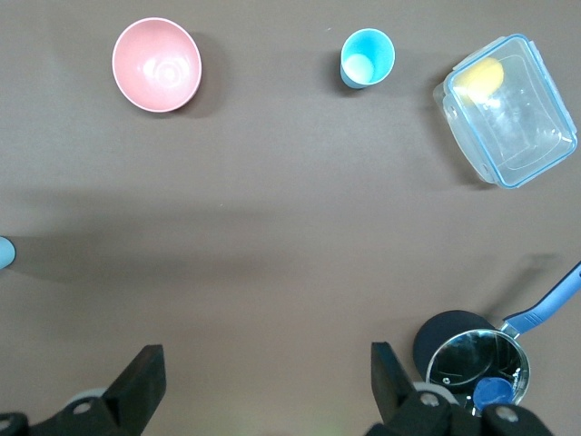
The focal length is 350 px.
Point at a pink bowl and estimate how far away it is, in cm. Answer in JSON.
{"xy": [156, 54], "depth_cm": 56.2}
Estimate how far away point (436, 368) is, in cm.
60.6
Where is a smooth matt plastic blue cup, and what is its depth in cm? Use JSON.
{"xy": [368, 54], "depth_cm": 56.3}
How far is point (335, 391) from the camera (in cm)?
67.8
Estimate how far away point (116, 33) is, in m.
0.568
